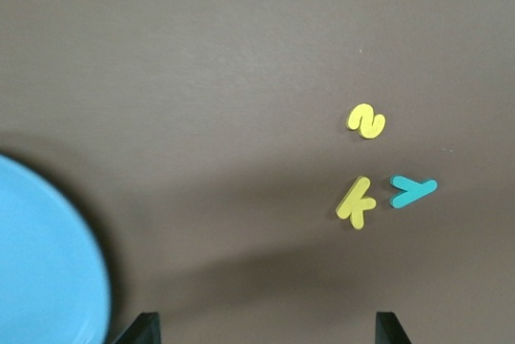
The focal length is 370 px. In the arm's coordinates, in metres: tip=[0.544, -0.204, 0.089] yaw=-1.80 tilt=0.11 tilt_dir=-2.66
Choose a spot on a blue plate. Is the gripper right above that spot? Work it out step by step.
Blue plate: at (46, 279)
Where the gripper would land: (267, 243)
Offset right in the picture ≈ -0.149 m
Offset up in the picture ≈ -0.015 m
Picture right, in the arm's axes = (cos(yaw), sin(yaw)) = (cos(-1.80), sin(-1.80)) = (-0.227, -0.974)
Picture up, in the arm's axes = (-sin(yaw), cos(yaw)) = (0.974, -0.227)
Move = offset right · picture right + offset up · picture up = -0.149 · (-0.227, -0.974) + (-0.015) · (0.974, -0.227) = (0.019, 0.149) m
New position = tip + move = (0.544, -0.204) + (0.019, 0.149) = (0.563, -0.055) m
Distance to move = √(0.019² + 0.149²) = 0.150 m
Lined up (within 0.02 m)? 0.150 ≥ 0.02, so no
